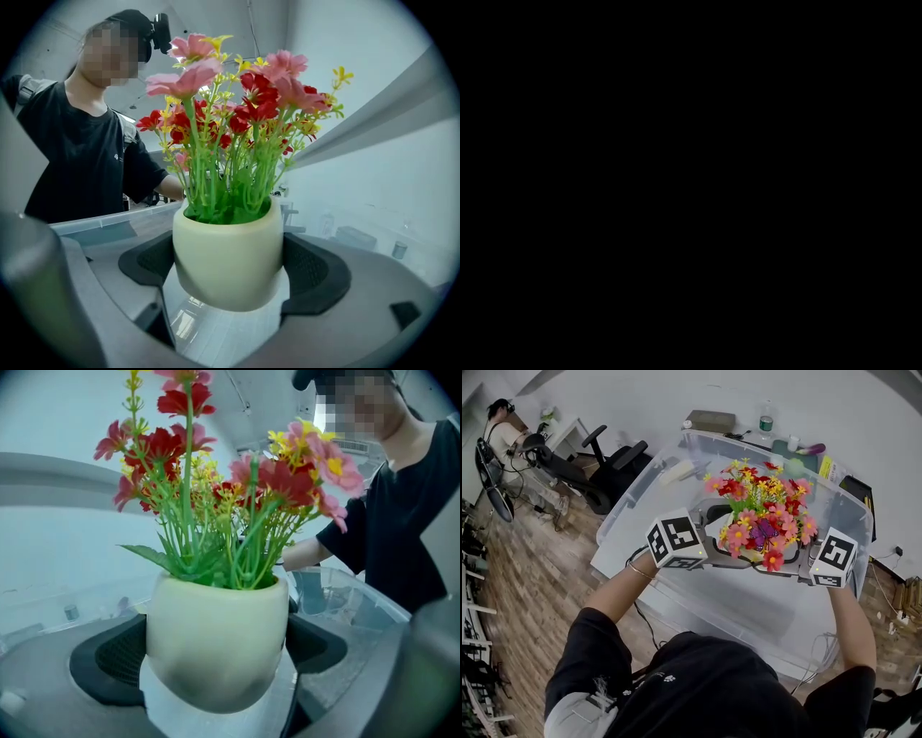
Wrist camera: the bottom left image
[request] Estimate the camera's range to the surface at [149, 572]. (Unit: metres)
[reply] 0.73 m from the camera.
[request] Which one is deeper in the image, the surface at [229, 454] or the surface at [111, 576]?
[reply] The surface at [229, 454], I'd say.
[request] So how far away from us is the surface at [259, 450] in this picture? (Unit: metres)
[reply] It's about 2.01 m away.
